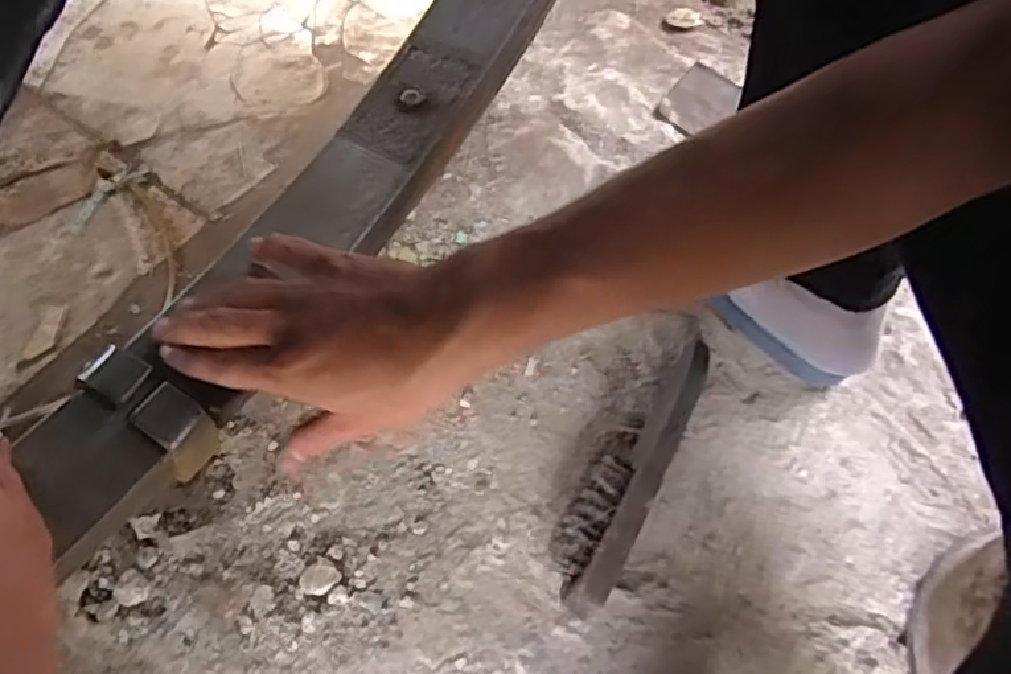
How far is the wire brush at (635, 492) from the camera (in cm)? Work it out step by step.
Opposite edges: (703, 342), (576, 617)
True size across the view: about 23.5 cm
Apparent size = sqrt((703 - 576)^2 + (617 - 342)^2) = 303 px
Focal length: about 790 px
Distance from the camera = focal length * true size / apparent size = 790 * 23.5 / 303 = 61.3 cm
